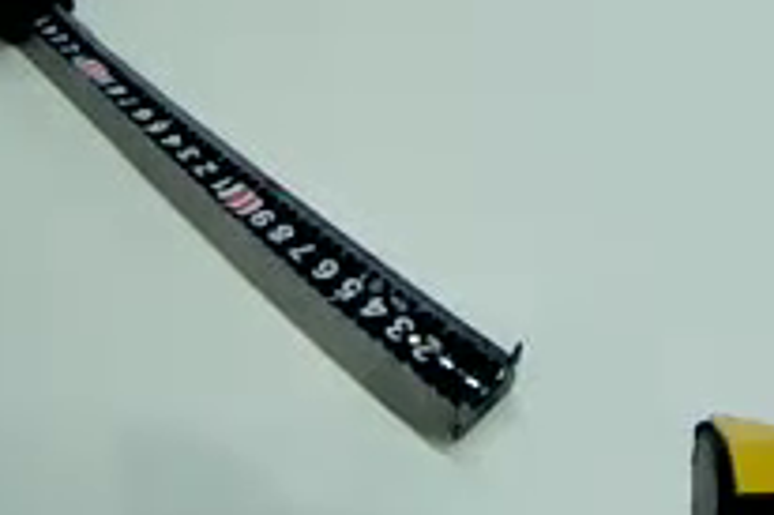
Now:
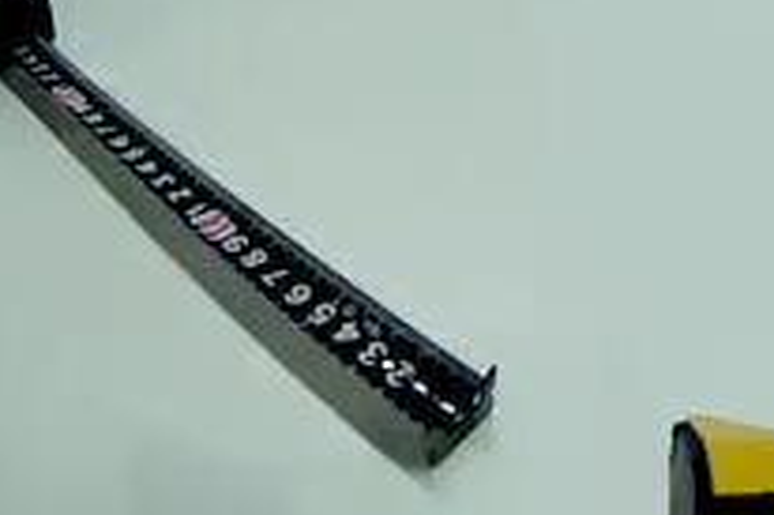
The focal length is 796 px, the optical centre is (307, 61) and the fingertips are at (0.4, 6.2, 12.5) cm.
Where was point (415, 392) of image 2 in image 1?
[441, 367]
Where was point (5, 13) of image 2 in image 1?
out of view
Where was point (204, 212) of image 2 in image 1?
[230, 186]
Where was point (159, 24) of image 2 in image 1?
out of view
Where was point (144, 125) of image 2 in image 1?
[167, 98]
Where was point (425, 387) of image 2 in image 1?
[451, 363]
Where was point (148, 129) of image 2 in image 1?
[171, 102]
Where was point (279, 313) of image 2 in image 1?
[307, 287]
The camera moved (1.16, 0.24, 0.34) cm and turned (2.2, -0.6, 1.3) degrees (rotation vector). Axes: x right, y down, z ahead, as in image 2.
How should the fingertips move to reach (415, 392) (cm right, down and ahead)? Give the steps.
Match in image 1: (441, 367)
Lens distortion: significant, but it mostly cancels in the depth
With the camera's turn undone = (441, 367) rotated by (-2.2, 0.6, -1.3) degrees = (459, 400)
Disparity in x = 459 - 415 = 44 px
Pixels from centre = 459 - 307 = 152 px
Depth = (focal length × move right - pixels from centre × move ahead) / disparity = (796 × 1.16 - 152 × 0.34) / 44 = (923.36 - 51.68) / 44 = 871.68 / 44 = 19.8 cm
Right of the camera ≈ 2.9 cm
Down from the camera ≈ 8.8 cm
Offset = (right, down, depth) - fingertips = (2.9, 8.8, 19.8) - (0.4, 6.2, 12.5) = (2.5, 2.6, 7.3) cm
Between the fingers? no
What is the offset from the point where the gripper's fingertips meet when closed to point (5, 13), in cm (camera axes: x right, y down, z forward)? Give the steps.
Match in image 1: out of view, so can't triangulate
Estimated depth ≈ 33.7 cm
Right of the camera ≈ -13.5 cm
Down from the camera ≈ -2.2 cm
Offset = (right, down, depth) - fingertips = (-13.5, -2.2, 33.7) - (0.4, 6.2, 12.5) = (-13.9, -8.4, 21.2) cm
Between the fingers? no
